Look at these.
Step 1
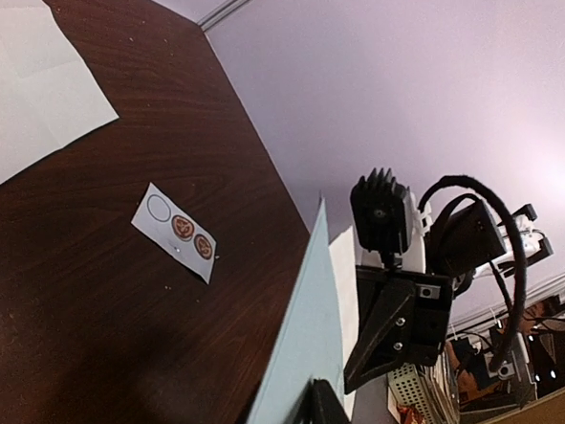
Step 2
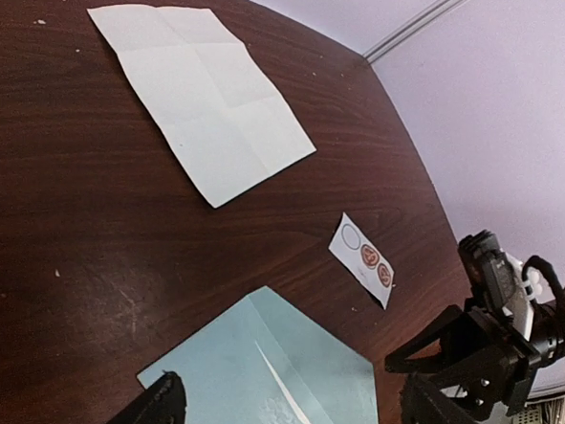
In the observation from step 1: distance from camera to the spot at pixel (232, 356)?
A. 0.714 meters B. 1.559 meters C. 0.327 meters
C

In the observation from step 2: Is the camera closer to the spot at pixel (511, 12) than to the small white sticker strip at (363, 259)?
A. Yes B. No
B

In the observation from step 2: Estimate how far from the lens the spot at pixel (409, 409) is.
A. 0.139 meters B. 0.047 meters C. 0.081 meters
C

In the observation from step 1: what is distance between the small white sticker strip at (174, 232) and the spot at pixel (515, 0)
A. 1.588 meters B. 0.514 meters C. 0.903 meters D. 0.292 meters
C

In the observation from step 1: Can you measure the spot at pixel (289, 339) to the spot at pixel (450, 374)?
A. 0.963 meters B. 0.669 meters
A

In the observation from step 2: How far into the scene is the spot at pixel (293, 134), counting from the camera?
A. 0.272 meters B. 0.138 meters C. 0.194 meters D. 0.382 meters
D

